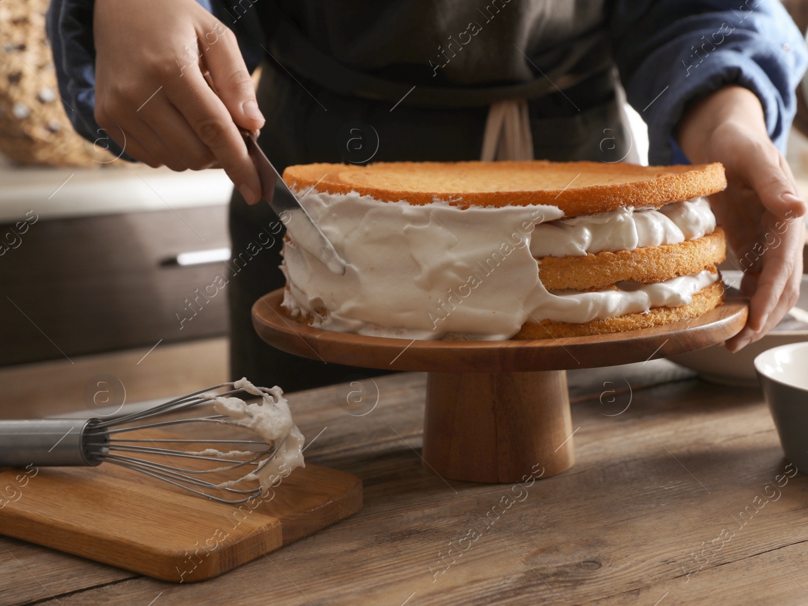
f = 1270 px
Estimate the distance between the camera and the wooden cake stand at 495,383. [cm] 75.8 centimetres
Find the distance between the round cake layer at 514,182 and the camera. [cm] 80.2 centimetres
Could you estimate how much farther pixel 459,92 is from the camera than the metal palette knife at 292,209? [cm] 20.1 centimetres
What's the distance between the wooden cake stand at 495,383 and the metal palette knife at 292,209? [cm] 16.0 centimetres
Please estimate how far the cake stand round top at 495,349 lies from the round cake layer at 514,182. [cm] 16.0 centimetres
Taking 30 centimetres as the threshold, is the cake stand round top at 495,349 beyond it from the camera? yes
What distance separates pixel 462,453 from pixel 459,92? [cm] 31.1 centimetres
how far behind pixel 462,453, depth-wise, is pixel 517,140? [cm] 22.8 centimetres
